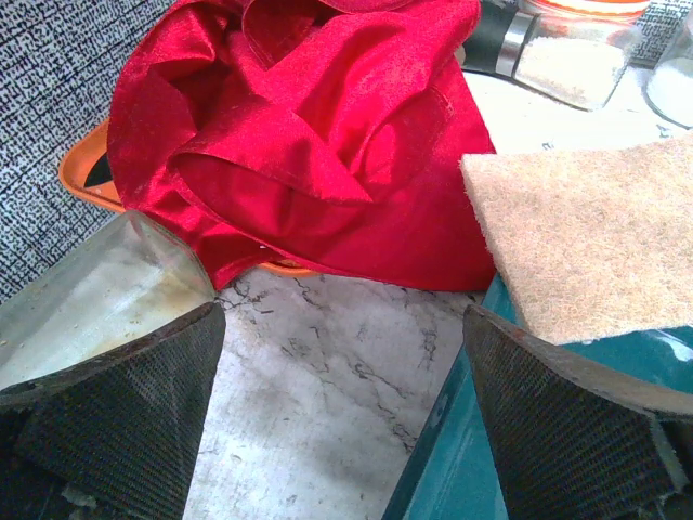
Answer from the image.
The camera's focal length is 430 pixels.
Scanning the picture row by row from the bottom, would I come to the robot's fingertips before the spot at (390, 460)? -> no
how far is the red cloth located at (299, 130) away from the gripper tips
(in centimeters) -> 11.8 cm
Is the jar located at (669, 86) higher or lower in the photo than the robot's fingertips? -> higher
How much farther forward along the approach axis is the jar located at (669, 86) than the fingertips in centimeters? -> 24.2 cm
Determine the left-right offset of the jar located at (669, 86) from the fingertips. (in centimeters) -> right by 26.6 cm
